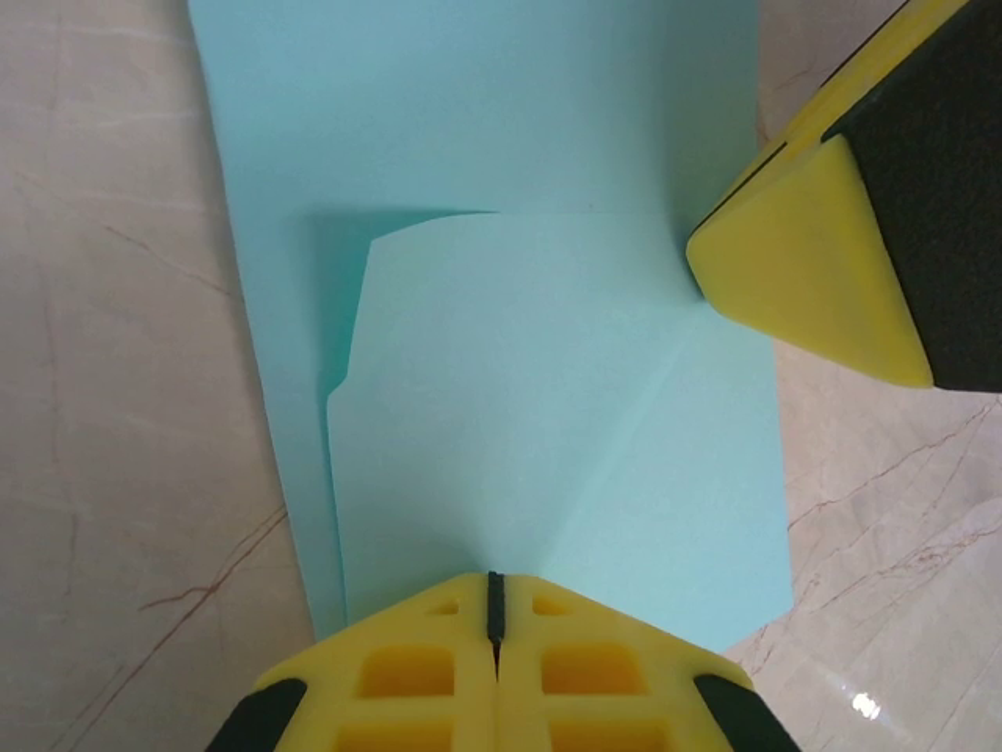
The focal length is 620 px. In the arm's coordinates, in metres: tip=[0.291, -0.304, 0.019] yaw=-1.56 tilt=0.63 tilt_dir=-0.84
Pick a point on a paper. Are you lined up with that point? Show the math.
Paper: at (370, 118)
Going straight down, the gripper lands at: (487, 603)
Offset right in the picture ≈ -0.018 m
Offset up in the picture ≈ 0.069 m
Picture right, in the arm's axes = (cos(yaw), sin(yaw)) = (cos(-1.56), sin(-1.56)) = (0.011, -1.000)
Picture up, in the arm's axes = (-sin(yaw), cos(yaw)) = (1.000, 0.011)
Move = offset right × picture right + offset up × picture up = -0.018 × (0.011, -1.000) + 0.069 × (1.000, 0.011) = (0.069, 0.019) m
New position = tip + move = (0.291, -0.304) + (0.069, 0.019) = (0.360, -0.285) m
Distance to move = √(0.069² + 0.019²) = 0.072 m
Lined up (within 0.02 m)? 0.072 ≥ 0.02, so no
